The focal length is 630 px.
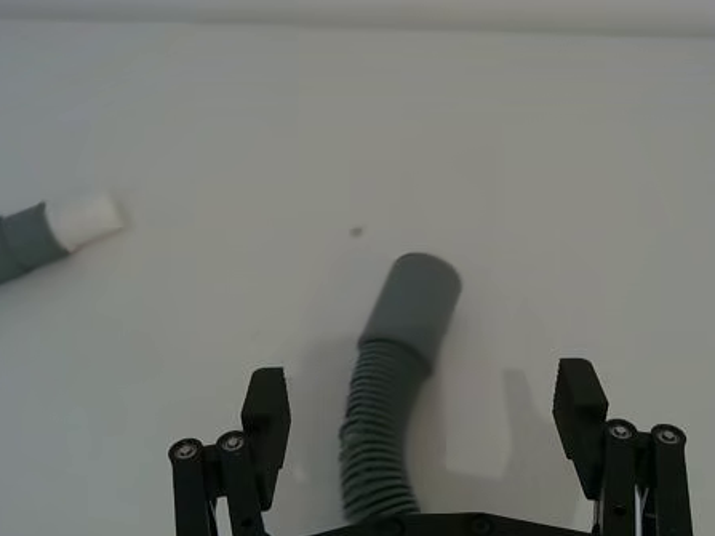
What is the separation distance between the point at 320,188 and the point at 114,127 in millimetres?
132

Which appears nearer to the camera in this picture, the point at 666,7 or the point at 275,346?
the point at 275,346

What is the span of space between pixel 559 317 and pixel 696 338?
0.162 feet

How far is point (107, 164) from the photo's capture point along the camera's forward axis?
332 millimetres

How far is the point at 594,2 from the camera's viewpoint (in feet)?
1.127

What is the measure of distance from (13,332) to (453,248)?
187 millimetres

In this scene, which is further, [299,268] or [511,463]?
[299,268]

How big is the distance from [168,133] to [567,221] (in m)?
0.210

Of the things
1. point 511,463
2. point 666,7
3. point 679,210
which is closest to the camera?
point 511,463

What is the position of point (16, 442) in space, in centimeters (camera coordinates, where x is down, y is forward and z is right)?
(6.5, 23.7, -12.7)

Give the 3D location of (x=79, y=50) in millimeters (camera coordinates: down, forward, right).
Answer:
(-135, 409, -172)

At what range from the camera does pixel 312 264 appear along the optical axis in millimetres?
269

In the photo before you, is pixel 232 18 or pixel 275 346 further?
pixel 232 18

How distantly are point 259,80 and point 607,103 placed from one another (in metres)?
0.187

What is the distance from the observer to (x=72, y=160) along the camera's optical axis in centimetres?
33.8

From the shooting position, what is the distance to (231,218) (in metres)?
0.293

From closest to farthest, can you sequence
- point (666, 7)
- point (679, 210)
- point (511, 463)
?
point (511, 463)
point (679, 210)
point (666, 7)

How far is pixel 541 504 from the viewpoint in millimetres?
193

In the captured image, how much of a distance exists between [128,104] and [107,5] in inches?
3.97

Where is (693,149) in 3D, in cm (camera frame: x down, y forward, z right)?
(-5.4, 27.9, 15.2)

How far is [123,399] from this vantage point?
24.1cm

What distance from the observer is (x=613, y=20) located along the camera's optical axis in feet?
1.140

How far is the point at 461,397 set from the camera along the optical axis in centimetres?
22.0
